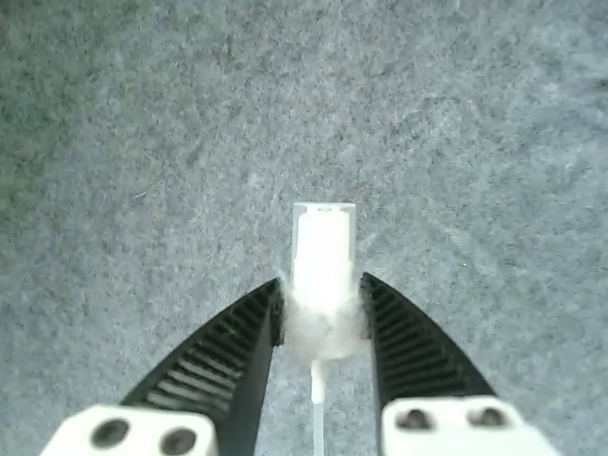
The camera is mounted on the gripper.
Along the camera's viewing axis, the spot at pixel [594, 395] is 22.0 cm out.
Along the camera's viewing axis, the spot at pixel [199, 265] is 23.4 cm out.
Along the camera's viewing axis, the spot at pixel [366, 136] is 19.9 cm out.
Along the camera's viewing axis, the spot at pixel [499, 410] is 7.6 cm out.
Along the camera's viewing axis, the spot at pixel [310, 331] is 12.0 cm out.
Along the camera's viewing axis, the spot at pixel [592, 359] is 21.4 cm out.
